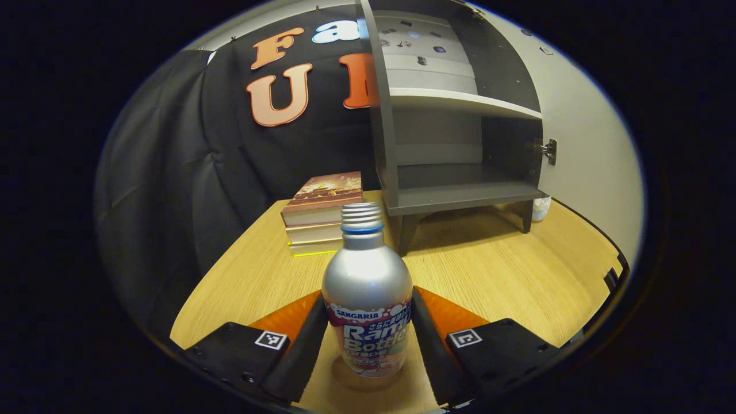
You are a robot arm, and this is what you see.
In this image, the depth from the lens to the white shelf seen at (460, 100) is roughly 230 mm.
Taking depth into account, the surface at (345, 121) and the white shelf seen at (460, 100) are 514 mm apart.
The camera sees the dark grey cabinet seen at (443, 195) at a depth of 318 mm.
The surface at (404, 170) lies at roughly 485 mm from the camera.
